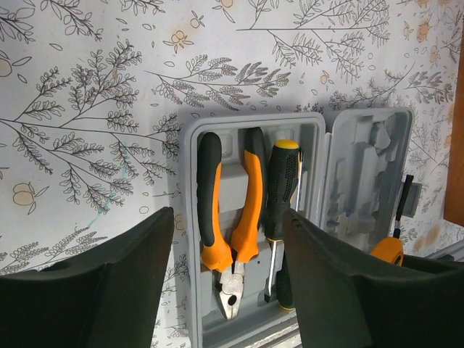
(1) The pliers at (216, 254) or the floral cloth at (104, 77): which is farther from the fingertips of the gripper?
Solution: floral cloth
(2) Assuming the screwdriver at (283, 172) stays put, should the pliers at (216, 254) be carried down or up in the picture to reach it?
Solution: up
(3) Quick check: is the screwdriver at (283, 172) left or right of the hand in the frame?
Solution: right
(4) Along the gripper's pointing axis, does a displacement of 90 mm leave the fingertips short of the plane level with the screwdriver at (283, 172)? Reply YES or NO.
Solution: NO
